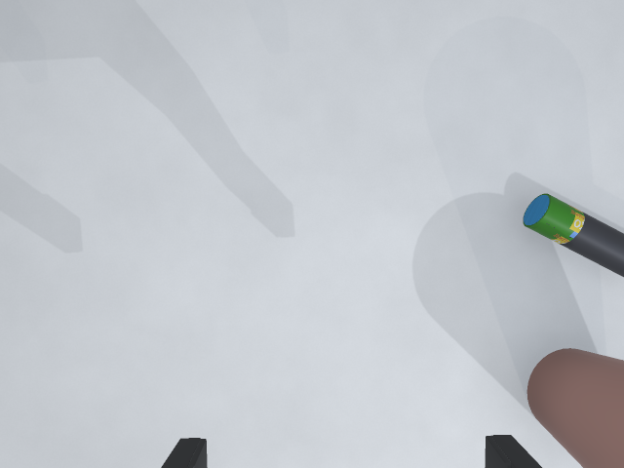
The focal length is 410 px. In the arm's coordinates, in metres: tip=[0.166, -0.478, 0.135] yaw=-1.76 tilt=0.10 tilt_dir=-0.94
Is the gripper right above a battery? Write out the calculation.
Battery: pixel (576, 231)
Where the gripper would land: (321, 365)
Offset right in the picture ~ 0.136 m
Offset up in the picture ~ 0.074 m
Picture right, in the arm's axes = (cos(yaw), sin(yaw)) = (cos(-1.76), sin(-1.76)) = (-0.188, -0.982)
Picture up, in the arm's axes = (-sin(yaw), cos(yaw)) = (0.982, -0.188)
Move = offset right * picture right + offset up * picture up = 0.136 * (-0.188, -0.982) + 0.074 * (0.982, -0.188) = (0.047, -0.147) m
Goal = tip + move = (0.166, -0.478) + (0.047, -0.147) = (0.213, -0.625) m
Length of the move = sqrt(0.047**2 + (-0.147)**2) = 0.154 m
Lined up (within 0.02 m)? 0.154 >= 0.02, so no
